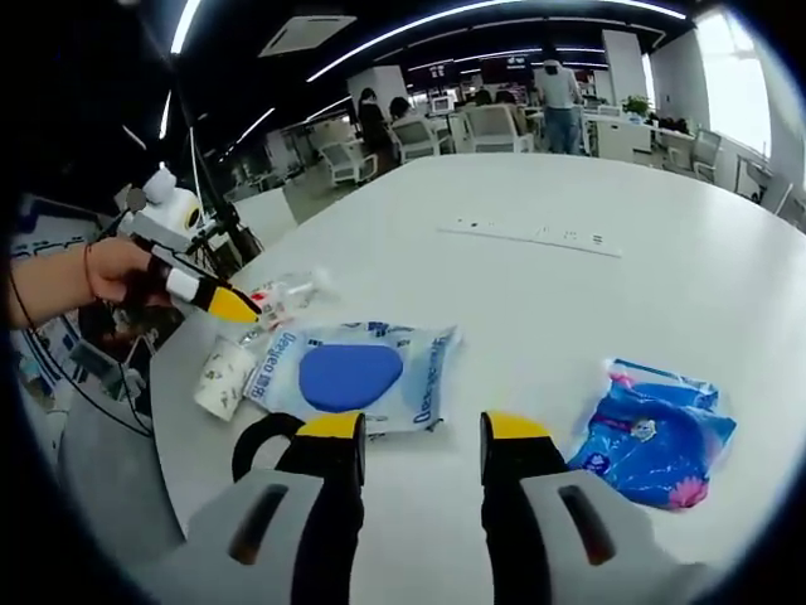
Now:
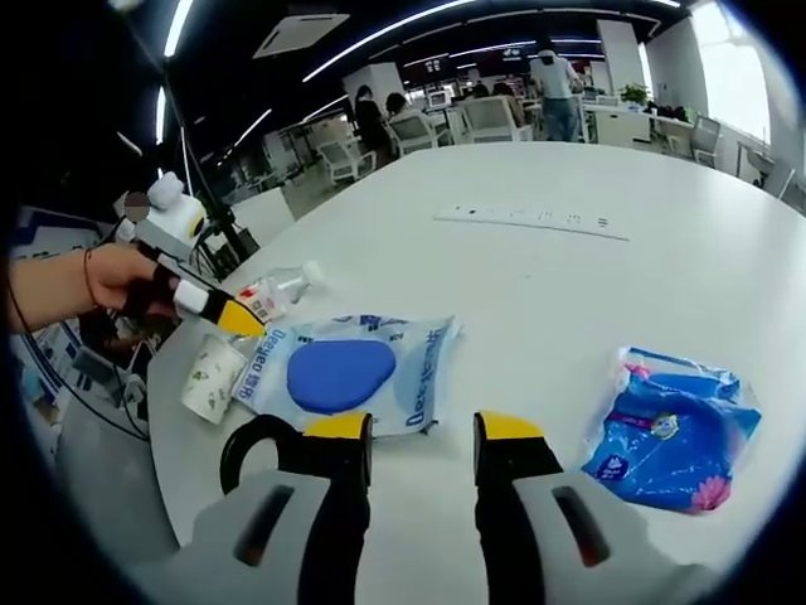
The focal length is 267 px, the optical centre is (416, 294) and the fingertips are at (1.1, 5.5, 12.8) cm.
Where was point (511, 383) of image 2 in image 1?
[508, 387]
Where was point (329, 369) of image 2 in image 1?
[339, 372]
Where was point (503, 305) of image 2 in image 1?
[501, 316]
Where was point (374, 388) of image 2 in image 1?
[383, 390]
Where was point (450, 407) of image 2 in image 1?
[453, 407]
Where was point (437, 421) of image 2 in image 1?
[442, 419]
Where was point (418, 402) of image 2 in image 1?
[425, 403]
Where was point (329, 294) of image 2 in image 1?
[337, 300]
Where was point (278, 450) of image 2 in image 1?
[288, 447]
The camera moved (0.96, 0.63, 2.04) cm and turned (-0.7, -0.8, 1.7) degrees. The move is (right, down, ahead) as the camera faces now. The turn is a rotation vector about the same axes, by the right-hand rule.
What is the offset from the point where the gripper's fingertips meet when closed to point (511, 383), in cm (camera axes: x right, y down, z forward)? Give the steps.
Same point in image 1: (508, 387)
Lens distortion: small
With the camera's turn undone = (508, 387) rotated by (0.7, 0.8, -1.7) degrees = (514, 381)
Disparity in x = 514 - 511 = 3 px, too small to triangulate
Depth by eye: about 17.1 cm
Right of the camera: about 6.7 cm
Down from the camera: about 6.3 cm
Offset = (right, down, depth) - fingertips = (6.7, 6.3, 17.1) - (1.1, 5.5, 12.8) = (5.6, 0.8, 4.3) cm
Between the fingers? no
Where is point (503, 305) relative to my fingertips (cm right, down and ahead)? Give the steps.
Same point in image 1: (501, 316)
Lens distortion: small
With the camera's turn undone = (501, 316) rotated by (0.7, 0.8, -1.7) degrees = (506, 310)
Disparity in y = 310 - 305 = 5 px, too small to triangulate
Depth by eye: about 22.9 cm
Right of the camera: about 7.8 cm
Down from the camera: about 1.0 cm
Offset = (right, down, depth) - fingertips = (7.8, 1.0, 22.9) - (1.1, 5.5, 12.8) = (6.7, -4.5, 10.1) cm
Between the fingers? no
